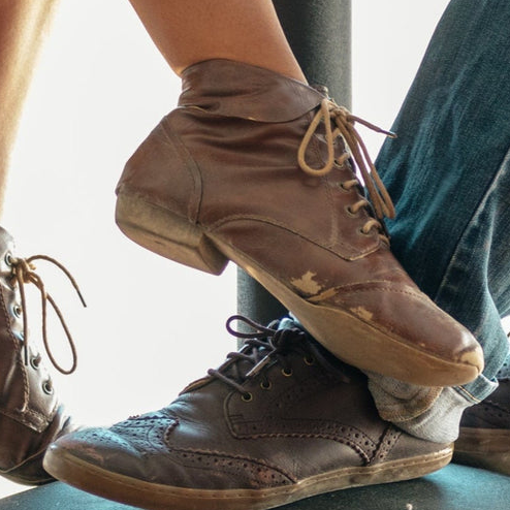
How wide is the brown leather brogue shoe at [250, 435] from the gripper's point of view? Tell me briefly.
Somewhere near 4.5 inches.
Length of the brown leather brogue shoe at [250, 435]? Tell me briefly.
Roughly 9.4 inches at its longest.
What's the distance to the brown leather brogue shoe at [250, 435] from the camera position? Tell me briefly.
Roughly 45.6 inches.
